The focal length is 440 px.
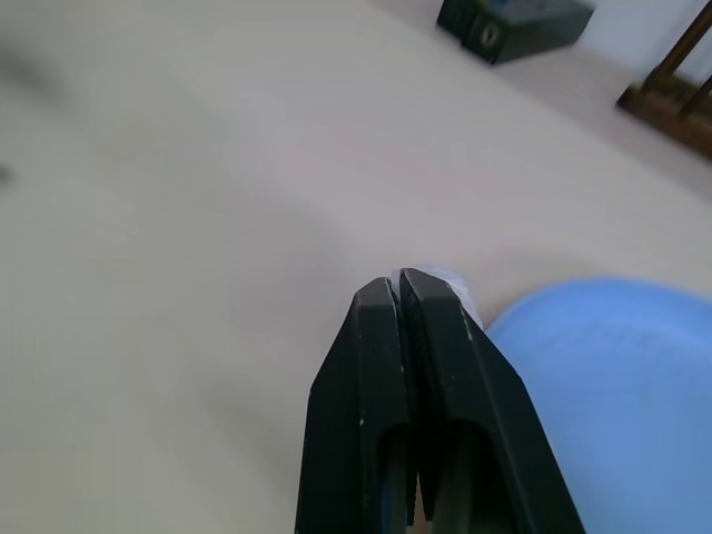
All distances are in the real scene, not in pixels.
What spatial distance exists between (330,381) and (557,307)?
0.167m

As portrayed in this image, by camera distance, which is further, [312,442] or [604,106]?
[604,106]

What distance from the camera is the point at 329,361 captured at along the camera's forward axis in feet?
0.227

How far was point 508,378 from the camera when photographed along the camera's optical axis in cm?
6.4

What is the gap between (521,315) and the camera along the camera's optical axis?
193 millimetres

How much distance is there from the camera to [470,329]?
6.9cm

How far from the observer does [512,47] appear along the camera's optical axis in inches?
15.82

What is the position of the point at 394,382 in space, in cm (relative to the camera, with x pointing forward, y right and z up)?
(6.2, 0.6, -1.6)

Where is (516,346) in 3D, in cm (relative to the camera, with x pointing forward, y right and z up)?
(18.3, 6.9, -3.4)

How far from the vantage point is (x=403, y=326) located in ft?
0.262

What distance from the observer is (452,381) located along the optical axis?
0.200ft

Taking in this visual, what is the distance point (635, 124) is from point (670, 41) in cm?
13.0

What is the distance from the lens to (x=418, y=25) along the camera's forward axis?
42.6cm

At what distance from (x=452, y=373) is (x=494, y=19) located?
0.410 meters

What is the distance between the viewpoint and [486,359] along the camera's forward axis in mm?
65

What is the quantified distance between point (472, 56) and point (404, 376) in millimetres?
414

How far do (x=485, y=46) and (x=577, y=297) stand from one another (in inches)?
11.30

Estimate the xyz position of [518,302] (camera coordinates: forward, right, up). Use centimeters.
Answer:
(19.5, 7.4, -1.6)
